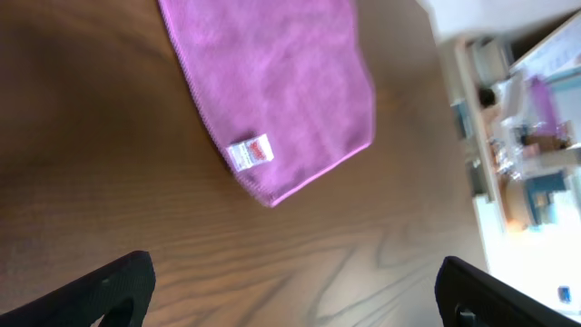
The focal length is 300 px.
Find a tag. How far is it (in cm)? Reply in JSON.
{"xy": [251, 153], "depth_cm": 24.3}
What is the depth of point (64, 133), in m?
0.16
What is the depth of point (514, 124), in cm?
112.6
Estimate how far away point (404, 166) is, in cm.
49.3
